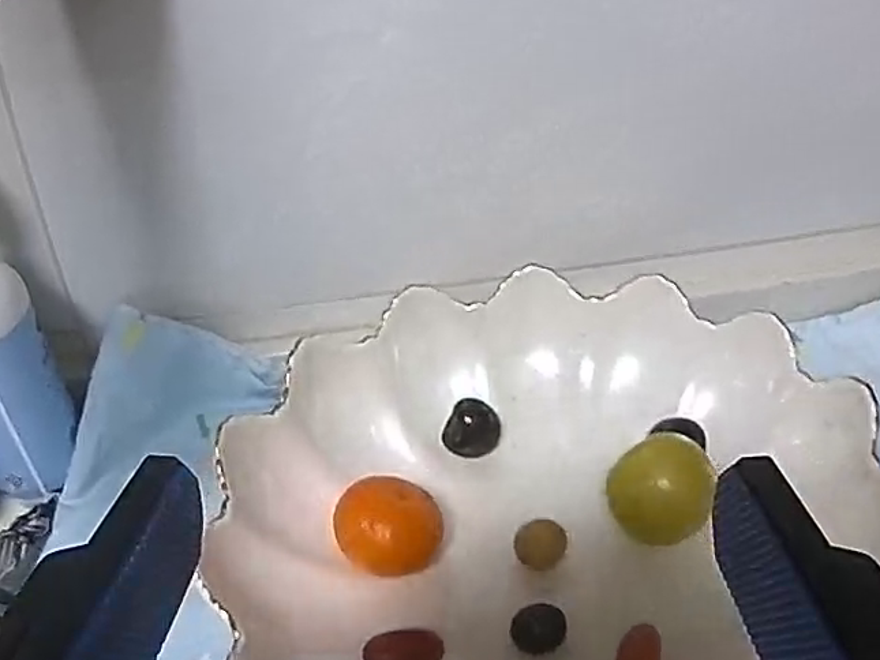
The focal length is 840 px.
1. What's the grasp width for the orange fruit at (386, 524)? In inches, please.
Looks like 1.8 inches.
2. What distance separates the orange fruit at (386, 524) from the camera? In inches, please.
That's 12.8 inches.
